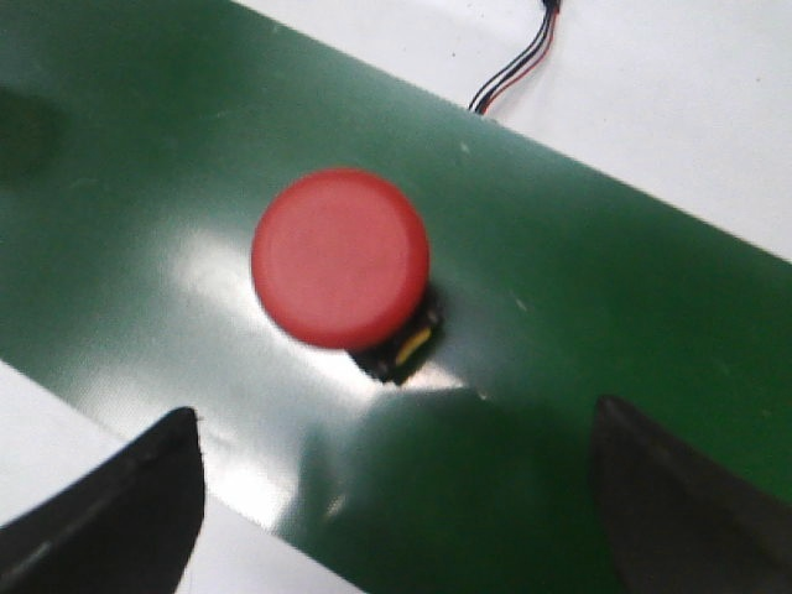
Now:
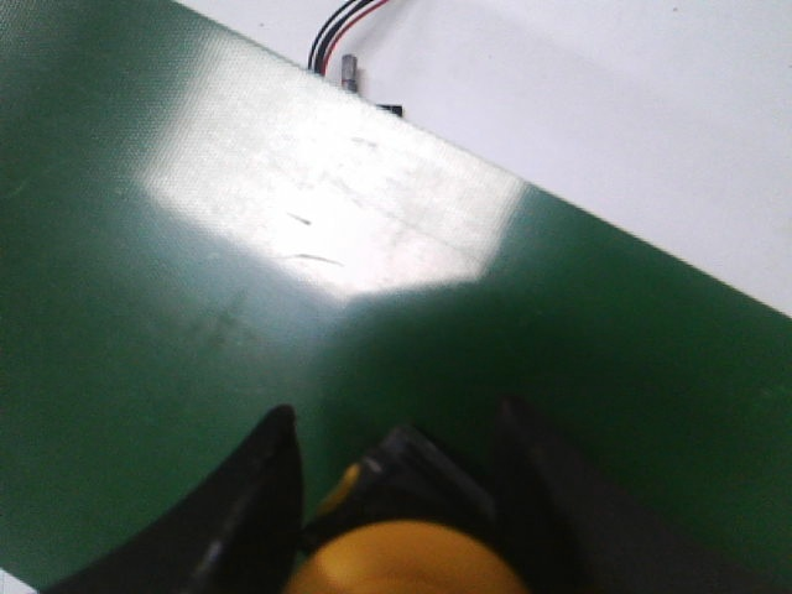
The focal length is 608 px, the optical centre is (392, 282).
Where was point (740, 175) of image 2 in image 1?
out of view
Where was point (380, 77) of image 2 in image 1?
hidden
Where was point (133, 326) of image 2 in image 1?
hidden
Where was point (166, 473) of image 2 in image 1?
[394, 436]
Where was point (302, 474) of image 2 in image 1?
on the gripper
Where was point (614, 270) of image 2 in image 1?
[754, 274]
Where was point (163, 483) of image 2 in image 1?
[392, 444]
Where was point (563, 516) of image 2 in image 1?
on the gripper
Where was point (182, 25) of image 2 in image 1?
[399, 94]
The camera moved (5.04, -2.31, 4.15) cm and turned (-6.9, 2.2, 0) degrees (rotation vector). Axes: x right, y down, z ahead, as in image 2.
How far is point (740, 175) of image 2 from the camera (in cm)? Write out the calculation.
Same point in image 1: out of view, so can't triangulate
Depth ≈ 22.6 cm
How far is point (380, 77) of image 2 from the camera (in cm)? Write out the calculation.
Same point in image 1: hidden, so can't triangulate
Depth ≈ 23.3 cm
